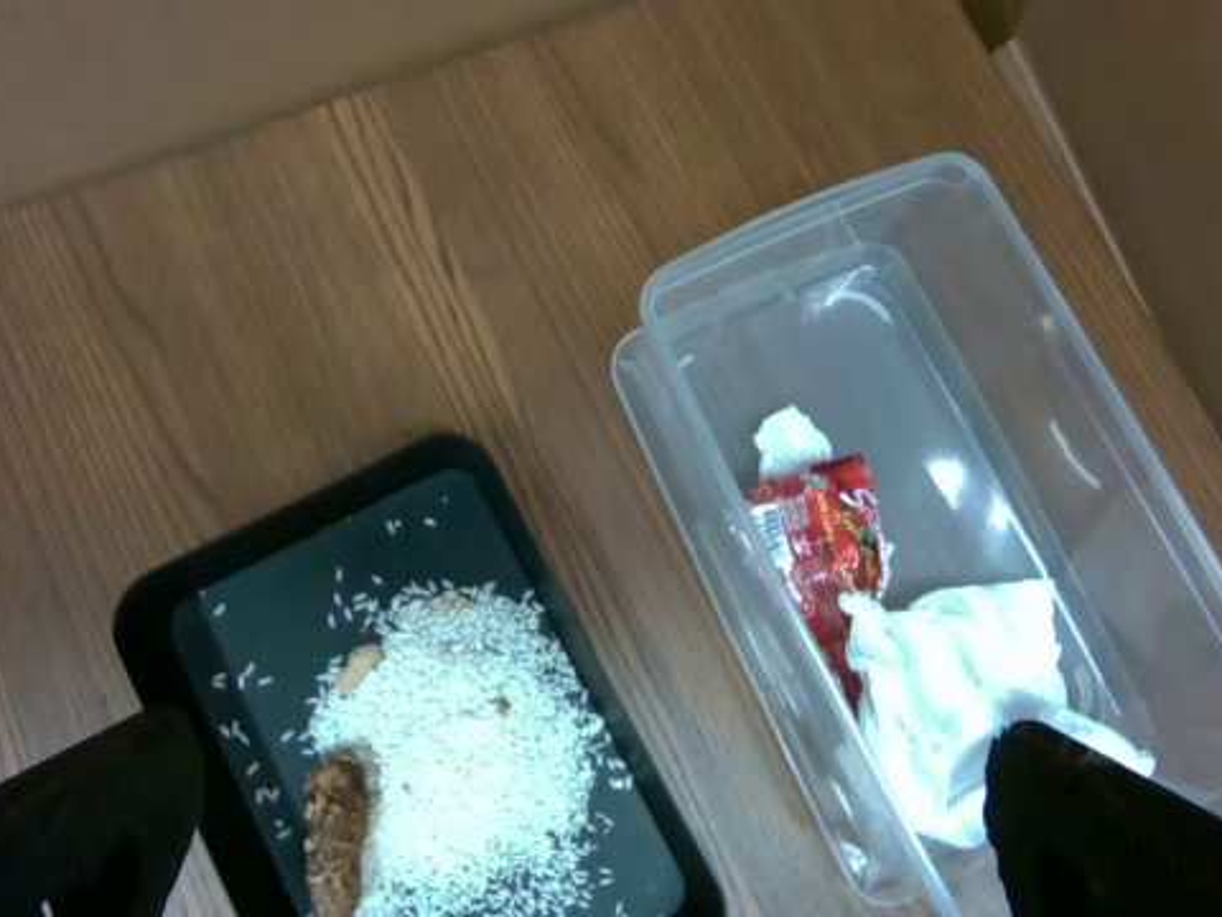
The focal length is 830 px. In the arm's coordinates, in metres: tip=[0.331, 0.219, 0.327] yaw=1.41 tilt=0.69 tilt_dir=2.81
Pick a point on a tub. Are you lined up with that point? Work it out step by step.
Tub: pixel (1004, 383)
Where the gripper would land if lowered vertically: (501, 673)
Offset right in the image: about 0.264 m
Offset up in the image: about 0.155 m
Image right, in the arm's axes = (cos(yaw), sin(yaw)) = (cos(1.41), sin(1.41)) = (0.160, 0.987)
Image up, in the arm's axes = (-sin(yaw), cos(yaw)) = (-0.987, 0.160)
Move = offset right * image right + offset up * image up = 0.264 * (0.160, 0.987) + 0.155 * (-0.987, 0.160) = (-0.111, 0.285) m
New position = tip + move = (0.331, 0.219) + (-0.111, 0.285) = (0.220, 0.504) m
Length of the move = sqrt((-0.111)^2 + 0.285^2) = 0.306 m
Lined up (within 0.02 m)? 0.306 >= 0.02, so no
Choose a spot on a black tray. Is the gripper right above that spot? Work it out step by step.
Black tray: pixel (240, 599)
Where the gripper would land if lowered vertically: (501, 673)
Offset right in the image: about -0.129 m
Offset up in the image: about 0.033 m
Image right, in the arm's axes = (cos(yaw), sin(yaw)) = (cos(1.41), sin(1.41)) = (0.160, 0.987)
Image up, in the arm's axes = (-sin(yaw), cos(yaw)) = (-0.987, 0.160)
Move = offset right * image right + offset up * image up = -0.129 * (0.160, 0.987) + 0.033 * (-0.987, 0.160) = (-0.053, -0.122) m
New position = tip + move = (0.331, 0.219) + (-0.053, -0.122) = (0.278, 0.097) m
Length of the move = sqrt((-0.053)^2 + (-0.122)^2) = 0.133 m
Lined up (within 0.02 m)? 0.133 >= 0.02, so no
